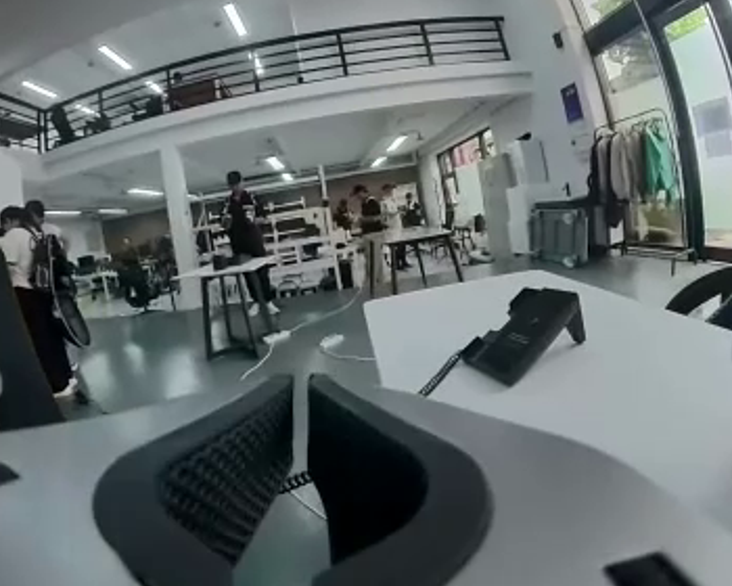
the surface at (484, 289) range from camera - 0.93 metres
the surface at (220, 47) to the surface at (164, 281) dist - 5.35 metres
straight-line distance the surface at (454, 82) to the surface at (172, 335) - 4.74 metres
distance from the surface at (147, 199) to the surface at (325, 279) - 3.97 metres
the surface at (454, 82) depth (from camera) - 3.67 metres
